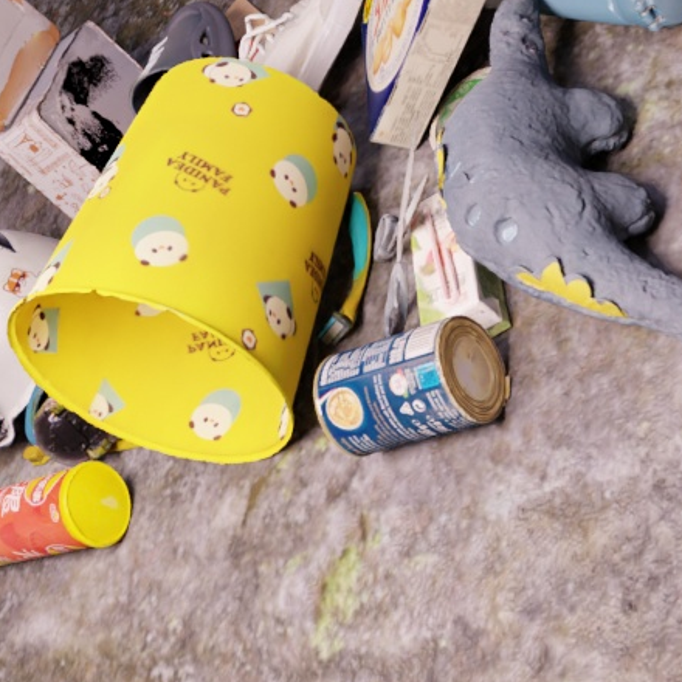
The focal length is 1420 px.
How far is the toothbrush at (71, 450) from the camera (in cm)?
128.8
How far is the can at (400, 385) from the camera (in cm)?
96.4
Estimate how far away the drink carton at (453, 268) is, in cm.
102.0
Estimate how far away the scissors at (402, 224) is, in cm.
103.9
